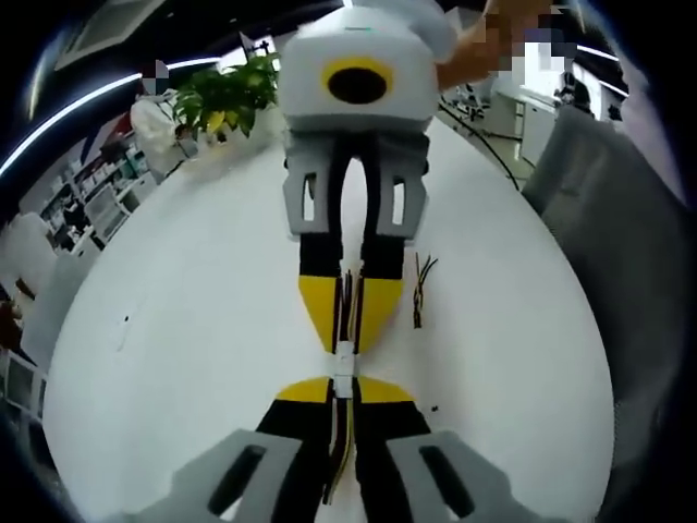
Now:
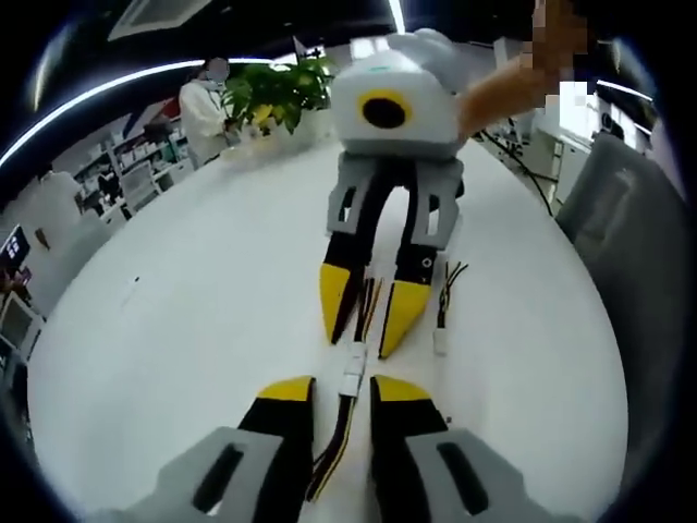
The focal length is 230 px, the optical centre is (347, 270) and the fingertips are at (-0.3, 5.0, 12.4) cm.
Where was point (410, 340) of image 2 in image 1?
[390, 338]
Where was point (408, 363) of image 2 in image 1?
[392, 359]
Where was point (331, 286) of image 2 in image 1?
[317, 297]
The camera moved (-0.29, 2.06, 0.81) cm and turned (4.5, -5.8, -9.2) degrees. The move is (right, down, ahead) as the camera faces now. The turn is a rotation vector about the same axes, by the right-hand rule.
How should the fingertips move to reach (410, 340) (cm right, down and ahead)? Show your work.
Match in image 1: (390, 338)
Lens distortion: small
With the camera's turn undone = (390, 338) rotated by (-4.5, 5.8, 9.2) degrees = (402, 368)
Shift in y = 368 - 340 = 28 px
Pixels from centre = 368 - 270 = 98 px
Depth = (focal length × move down - pixels from centre × move ahead) / shift = (230 × 2.06 - 98 × 0.81) / 28 = (473.8 - 79.38) / 28 = 394.42 / 28 = 14.1 cm
Right of the camera ≈ 4.1 cm
Down from the camera ≈ 4.6 cm
Offset = (right, down, depth) - fingertips = (4.1, 4.6, 14.1) - (-0.3, 5.0, 12.4) = (4.4, -0.4, 1.7) cm
Would closing now pinch that exact spot? no
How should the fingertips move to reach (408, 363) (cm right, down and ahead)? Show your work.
Match in image 1: (392, 359)
Lens distortion: small
With the camera's turn undone = (392, 359) rotated by (-4.5, 5.8, 9.2) degrees = (401, 391)
Shift in y = 391 - 363 = 28 px
Pixels from centre = 391 - 270 = 121 px
Depth = (focal length × move down - pixels from centre × move ahead) / shift = (230 × 2.06 - 121 × 0.81) / 28 = (473.8 - 98.01) / 28 = 375.79 / 28 = 13.4 cm
Right of the camera ≈ 3.9 cm
Down from the camera ≈ 5.9 cm
Offset = (right, down, depth) - fingertips = (3.9, 5.9, 13.4) - (-0.3, 5.0, 12.4) = (4.2, 0.9, 1.0) cm
Would closing now pinch that exact spot? maybe
